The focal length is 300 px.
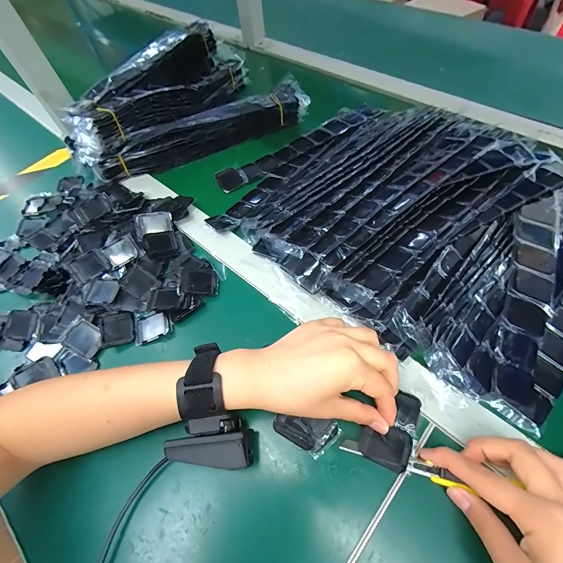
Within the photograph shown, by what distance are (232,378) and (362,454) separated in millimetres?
131

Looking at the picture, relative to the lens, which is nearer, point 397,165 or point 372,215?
point 372,215

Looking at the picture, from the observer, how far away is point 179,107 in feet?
1.643

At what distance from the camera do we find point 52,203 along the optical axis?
1.505 ft

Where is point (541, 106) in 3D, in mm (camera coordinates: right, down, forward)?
(462, -310, 537)

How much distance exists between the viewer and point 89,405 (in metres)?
0.236

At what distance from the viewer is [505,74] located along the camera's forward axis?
1.829ft

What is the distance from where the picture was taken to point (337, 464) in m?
0.260

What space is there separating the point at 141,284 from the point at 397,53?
709 millimetres

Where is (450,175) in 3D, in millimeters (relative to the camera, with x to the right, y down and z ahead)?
(203, -127, 362)

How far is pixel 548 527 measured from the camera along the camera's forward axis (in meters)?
0.178

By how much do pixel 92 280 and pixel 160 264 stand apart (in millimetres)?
78

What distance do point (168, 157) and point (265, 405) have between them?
0.410 meters

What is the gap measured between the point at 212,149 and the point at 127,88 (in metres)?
0.148

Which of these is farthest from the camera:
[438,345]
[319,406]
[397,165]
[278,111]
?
[278,111]

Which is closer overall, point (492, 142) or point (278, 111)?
point (492, 142)

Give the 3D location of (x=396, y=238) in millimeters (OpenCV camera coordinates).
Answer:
(127, -47, 331)

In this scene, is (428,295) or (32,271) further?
(32,271)

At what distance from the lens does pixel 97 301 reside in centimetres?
34.5

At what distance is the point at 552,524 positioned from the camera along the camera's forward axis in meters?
0.178

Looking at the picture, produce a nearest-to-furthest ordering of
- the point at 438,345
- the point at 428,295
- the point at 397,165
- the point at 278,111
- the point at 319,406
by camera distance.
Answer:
the point at 319,406 → the point at 438,345 → the point at 428,295 → the point at 397,165 → the point at 278,111

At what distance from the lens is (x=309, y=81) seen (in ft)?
1.850

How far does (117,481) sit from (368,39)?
0.905 metres
